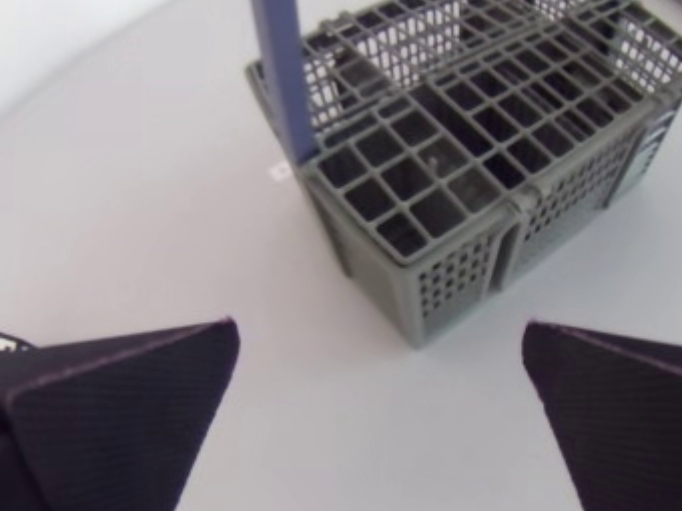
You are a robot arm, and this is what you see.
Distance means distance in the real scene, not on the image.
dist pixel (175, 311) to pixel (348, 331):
12.2 cm
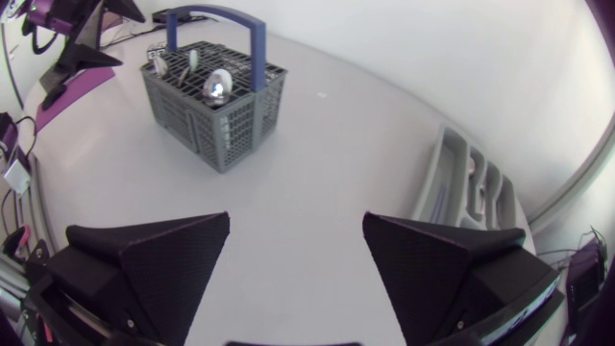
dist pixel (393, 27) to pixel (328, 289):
68.5 cm
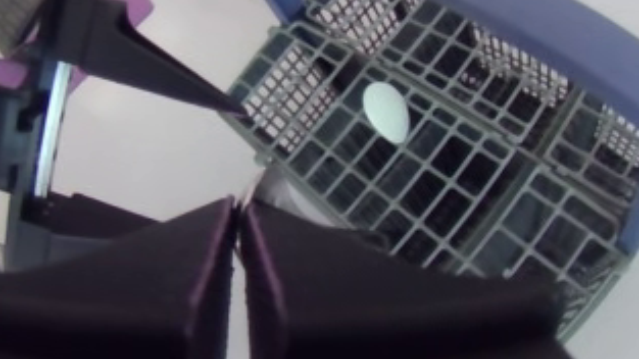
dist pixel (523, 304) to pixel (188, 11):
53.7 cm
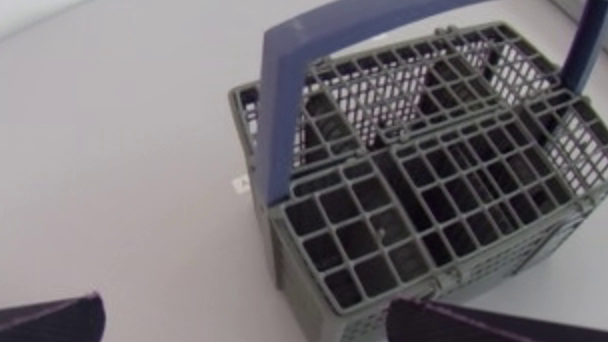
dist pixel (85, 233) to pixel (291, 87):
25.5 cm
